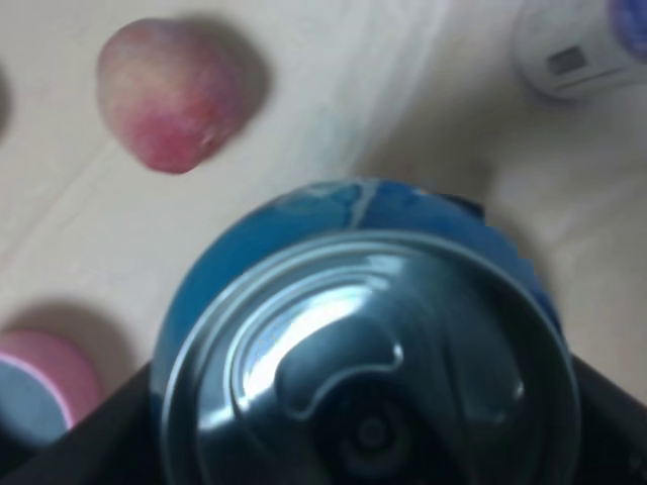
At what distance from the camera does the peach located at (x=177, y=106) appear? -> Somewhere near 27.7 cm.
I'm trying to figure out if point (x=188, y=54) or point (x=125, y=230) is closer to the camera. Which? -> Point (x=188, y=54) is in front.
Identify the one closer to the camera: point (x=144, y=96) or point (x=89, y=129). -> Point (x=144, y=96).
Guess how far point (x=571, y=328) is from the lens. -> Estimated at 37.5 cm.
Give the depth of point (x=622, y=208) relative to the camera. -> Close to 36.9 cm.
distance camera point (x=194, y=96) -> 27.8 cm.
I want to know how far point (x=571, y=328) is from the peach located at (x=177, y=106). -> Roughly 26.3 cm.
